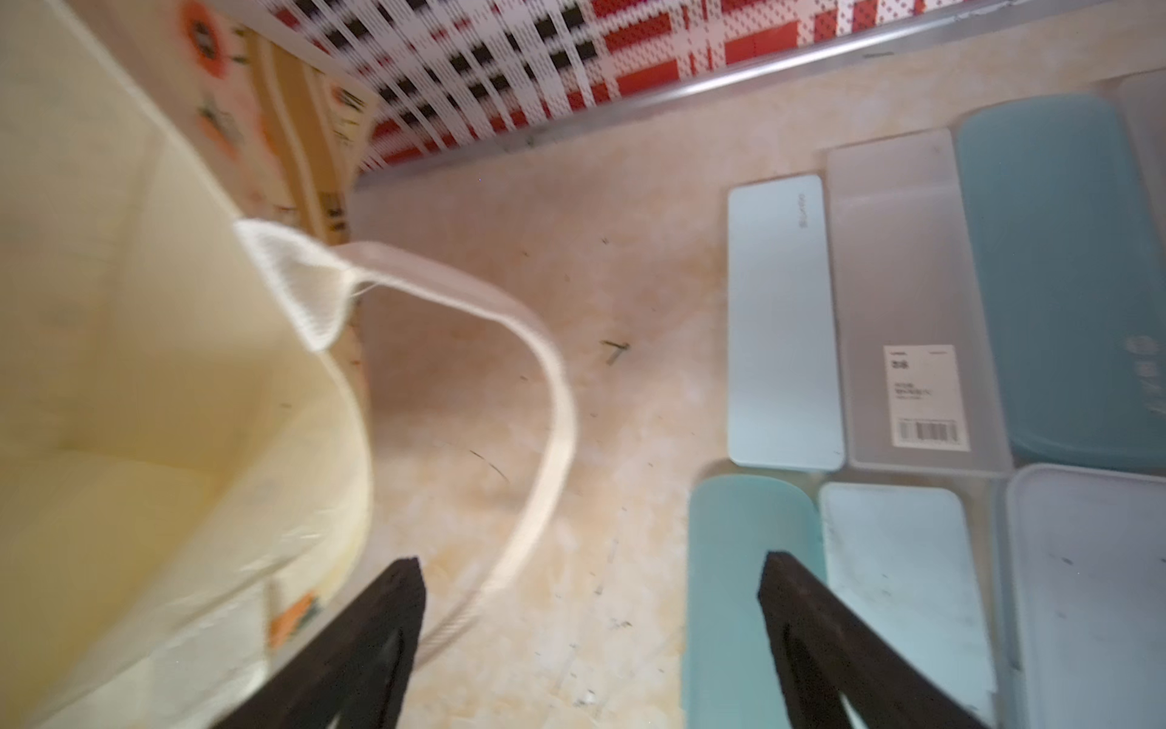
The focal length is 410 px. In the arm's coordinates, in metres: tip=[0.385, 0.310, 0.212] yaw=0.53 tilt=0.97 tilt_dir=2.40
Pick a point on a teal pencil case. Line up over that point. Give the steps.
Teal pencil case: at (744, 599)
Spot straight below the gripper: (713, 579)
Error right in the picture: about 0.016 m
Error up in the picture: about -0.010 m
Picture right, in the arm's axes = (cos(yaw), sin(yaw)) = (cos(0.53), sin(0.53)) = (0.863, 0.506)
Picture up, in the arm's axes = (-sin(yaw), cos(yaw)) = (-0.506, 0.863)
Move = error right * picture right + error up * picture up = 0.016 * (0.863, 0.506) + (-0.010) * (-0.506, 0.863) = (0.019, -0.001) m
Goal = tip + move = (0.385, 0.310) + (0.019, -0.001) = (0.404, 0.309) m
Length of the move = sqrt(0.019^2 + (-0.001)^2) = 0.019 m
Lined up before moving (within 0.02 m)? 0.019 < 0.02, so yes
